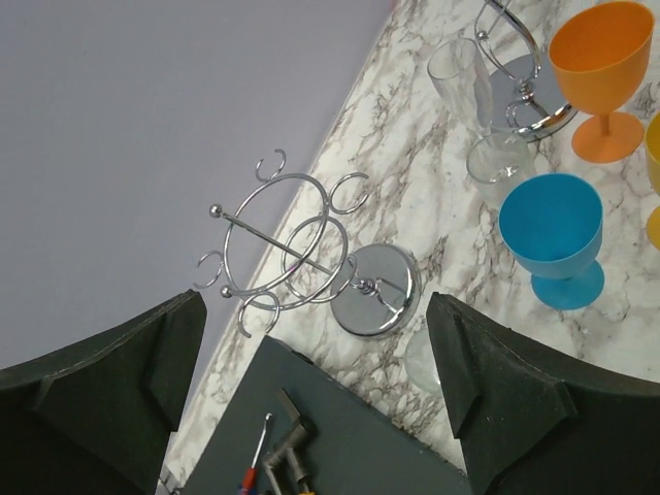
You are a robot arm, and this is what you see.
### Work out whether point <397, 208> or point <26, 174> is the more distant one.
Looks like point <397, 208>.

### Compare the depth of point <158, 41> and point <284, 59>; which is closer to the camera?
Point <158, 41> sits closer.

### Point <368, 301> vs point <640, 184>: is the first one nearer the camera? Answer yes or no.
No

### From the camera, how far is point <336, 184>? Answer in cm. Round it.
Estimated at 73 cm.

